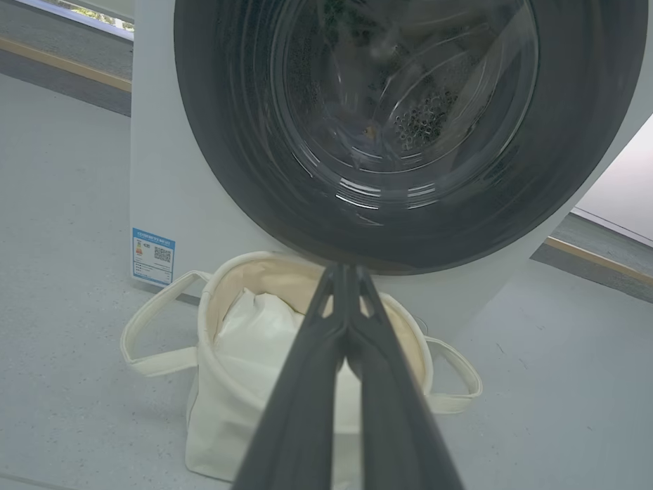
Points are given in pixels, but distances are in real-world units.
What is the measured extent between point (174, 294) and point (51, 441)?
0.229 m

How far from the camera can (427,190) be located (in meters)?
0.493

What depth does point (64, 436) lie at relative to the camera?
1.510ft

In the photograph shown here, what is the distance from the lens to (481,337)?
0.841 meters

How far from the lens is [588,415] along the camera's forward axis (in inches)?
29.63

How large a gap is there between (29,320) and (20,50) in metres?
1.045

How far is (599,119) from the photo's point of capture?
1.126 ft

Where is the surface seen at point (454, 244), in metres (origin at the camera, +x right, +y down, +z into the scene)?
(0.175, -0.001, 0.469)

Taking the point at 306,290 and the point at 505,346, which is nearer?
the point at 306,290

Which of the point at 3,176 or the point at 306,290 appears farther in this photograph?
the point at 3,176

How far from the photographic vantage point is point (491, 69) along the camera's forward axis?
0.402 metres

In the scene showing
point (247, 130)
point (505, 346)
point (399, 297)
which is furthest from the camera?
point (505, 346)

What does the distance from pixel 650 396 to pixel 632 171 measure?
1.003m

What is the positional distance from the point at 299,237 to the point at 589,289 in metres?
1.250

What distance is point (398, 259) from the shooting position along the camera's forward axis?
0.486 metres

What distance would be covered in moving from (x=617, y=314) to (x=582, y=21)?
1.231 metres

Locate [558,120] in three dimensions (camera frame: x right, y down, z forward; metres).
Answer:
(0.262, -0.141, 0.367)

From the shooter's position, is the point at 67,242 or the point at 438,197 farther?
the point at 67,242

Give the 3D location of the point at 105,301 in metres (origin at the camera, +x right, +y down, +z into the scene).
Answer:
(-0.389, 0.099, 0.636)

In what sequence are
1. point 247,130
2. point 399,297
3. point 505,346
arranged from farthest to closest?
point 505,346
point 399,297
point 247,130

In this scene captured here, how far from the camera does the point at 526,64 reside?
369mm

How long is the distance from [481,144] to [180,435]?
1.881 ft

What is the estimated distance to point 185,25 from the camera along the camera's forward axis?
0.360 metres
